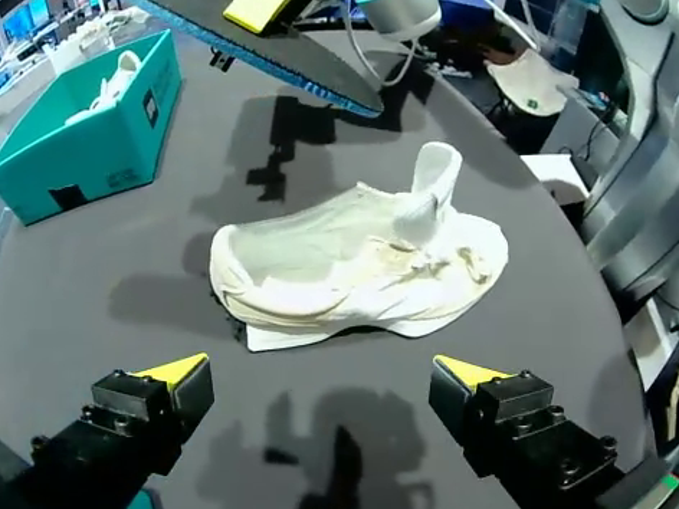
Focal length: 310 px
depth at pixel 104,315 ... 26.6 centimetres
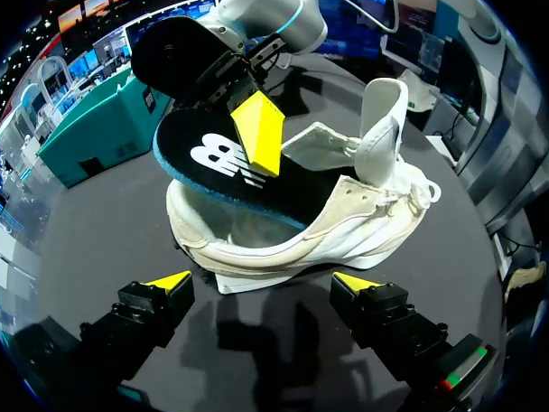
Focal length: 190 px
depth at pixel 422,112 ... 129.4 centimetres
